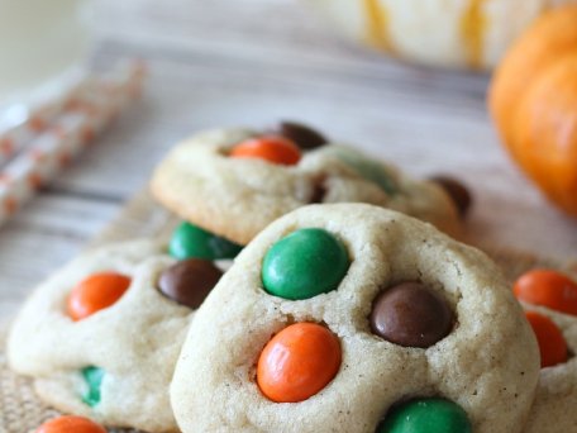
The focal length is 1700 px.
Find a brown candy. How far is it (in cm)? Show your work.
Location: (410, 315)
Edge pixels: (372, 310), (451, 320)
Apparent size = √((451 − 372)² + (320 − 310)²) = 80 px
True size ≈ 1.4 cm
Distance from the camera = focal length × true size ÷ apparent size = 1700 × 1.4 ÷ 80 = 29.8 cm
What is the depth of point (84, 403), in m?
0.319
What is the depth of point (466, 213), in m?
0.404
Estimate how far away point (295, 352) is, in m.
0.286
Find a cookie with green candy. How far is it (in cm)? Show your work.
Location: (356, 369)
Edge pixels: (173, 381), (538, 356)
Apparent size = √((538 − 173)² + (381 − 356)²) = 366 px
True size ≈ 6.2 cm
Distance from the camera = focal length × true size ÷ apparent size = 1700 × 6.2 ÷ 366 = 28.8 cm
